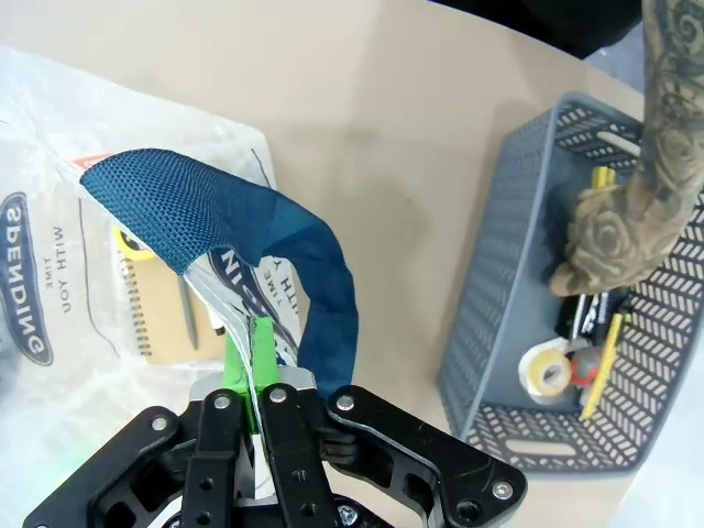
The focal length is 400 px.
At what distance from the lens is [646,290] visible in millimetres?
312

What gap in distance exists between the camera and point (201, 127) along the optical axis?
0.839 ft

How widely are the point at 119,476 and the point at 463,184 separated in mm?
286

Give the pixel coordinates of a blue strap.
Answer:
(329, 279)

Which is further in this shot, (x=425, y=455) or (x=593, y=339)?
(x=593, y=339)

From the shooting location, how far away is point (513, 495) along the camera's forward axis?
0.242 ft

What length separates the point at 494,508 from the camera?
0.234 ft

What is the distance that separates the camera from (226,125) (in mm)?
263

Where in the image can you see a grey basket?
(484,286)

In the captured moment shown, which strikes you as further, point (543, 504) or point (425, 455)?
point (543, 504)

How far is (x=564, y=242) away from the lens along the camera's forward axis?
12.33 inches

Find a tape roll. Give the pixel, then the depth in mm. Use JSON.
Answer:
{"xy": [545, 372], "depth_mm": 322}

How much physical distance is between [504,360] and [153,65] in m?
0.379

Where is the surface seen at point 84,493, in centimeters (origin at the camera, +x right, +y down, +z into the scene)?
(-6.3, 5.1, 6.7)

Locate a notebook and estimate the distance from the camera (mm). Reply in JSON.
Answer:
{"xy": [166, 319], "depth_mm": 276}

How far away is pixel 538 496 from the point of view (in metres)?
0.357

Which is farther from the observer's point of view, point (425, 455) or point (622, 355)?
point (622, 355)

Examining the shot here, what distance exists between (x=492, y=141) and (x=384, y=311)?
0.160 metres

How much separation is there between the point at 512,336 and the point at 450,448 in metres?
0.261

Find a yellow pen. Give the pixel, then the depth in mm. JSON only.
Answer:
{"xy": [602, 363], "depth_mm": 310}

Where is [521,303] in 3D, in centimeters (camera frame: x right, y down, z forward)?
(14.1, 2.6, 32.1)

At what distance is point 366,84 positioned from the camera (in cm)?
27.5
